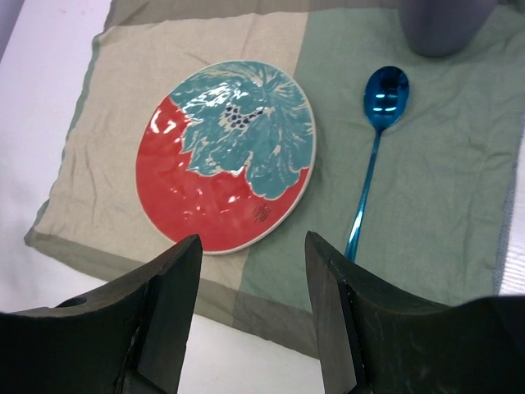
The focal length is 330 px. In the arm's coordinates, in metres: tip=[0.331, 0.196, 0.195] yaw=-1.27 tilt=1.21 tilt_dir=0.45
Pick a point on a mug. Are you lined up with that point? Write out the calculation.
Mug: pixel (443, 25)
Spot straight below the gripper: (325, 270)
Offset right in the picture ~ 0.118 m
Offset up in the picture ~ 0.177 m
Picture right, in the arm's axes = (cos(yaw), sin(yaw)) = (cos(-1.27), sin(-1.27)) = (0.296, -0.955)
Picture up, in the arm's axes = (-sin(yaw), cos(yaw)) = (0.955, 0.296)
Move = offset right * picture right + offset up * picture up = 0.118 * (0.296, -0.955) + 0.177 * (0.955, 0.296) = (0.204, -0.060) m
Target = tip + move = (0.331, 0.196) + (0.204, -0.060) = (0.535, 0.136) m
Distance to move = sqrt(0.204**2 + (-0.060)**2) = 0.213 m
Lined up (within 0.02 m)? 0.213 >= 0.02, so no
